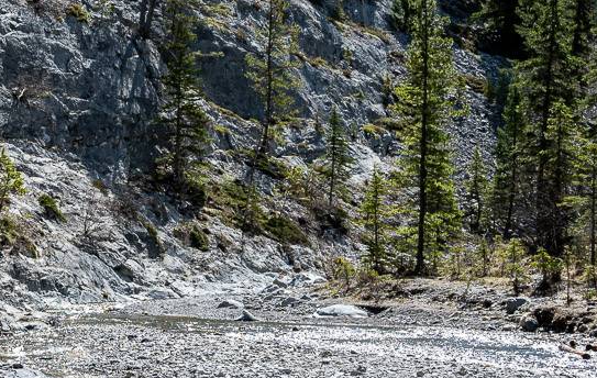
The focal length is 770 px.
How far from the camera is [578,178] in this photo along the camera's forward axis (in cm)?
4059

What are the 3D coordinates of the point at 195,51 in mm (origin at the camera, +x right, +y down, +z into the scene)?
(-7152, -9496, 52868)

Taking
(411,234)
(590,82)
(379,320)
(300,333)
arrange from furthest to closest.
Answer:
(590,82), (411,234), (379,320), (300,333)

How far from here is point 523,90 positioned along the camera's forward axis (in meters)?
52.1

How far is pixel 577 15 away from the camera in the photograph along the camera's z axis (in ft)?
224

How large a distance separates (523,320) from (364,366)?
1004 centimetres

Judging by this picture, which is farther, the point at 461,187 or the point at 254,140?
the point at 461,187

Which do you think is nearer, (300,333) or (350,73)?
(300,333)

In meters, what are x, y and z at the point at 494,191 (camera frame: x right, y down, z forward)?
(13.95, 0.20, 60.47)

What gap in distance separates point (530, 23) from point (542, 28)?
1976 cm

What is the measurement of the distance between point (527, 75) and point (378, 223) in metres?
17.3

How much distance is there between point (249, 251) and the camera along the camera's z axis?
44335mm

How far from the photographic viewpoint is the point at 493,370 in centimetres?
1699

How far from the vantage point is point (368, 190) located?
144 feet

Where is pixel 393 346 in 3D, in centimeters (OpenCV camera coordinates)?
(237, 412, 2103)

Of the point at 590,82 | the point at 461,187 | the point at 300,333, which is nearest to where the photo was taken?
the point at 300,333

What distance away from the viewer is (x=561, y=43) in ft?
164

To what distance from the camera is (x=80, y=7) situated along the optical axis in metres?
45.3

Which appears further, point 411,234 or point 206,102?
point 206,102

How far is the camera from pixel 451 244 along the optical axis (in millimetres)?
51388

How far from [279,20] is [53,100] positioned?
21050 millimetres

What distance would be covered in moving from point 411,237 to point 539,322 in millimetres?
14549

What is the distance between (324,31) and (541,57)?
22.8 meters
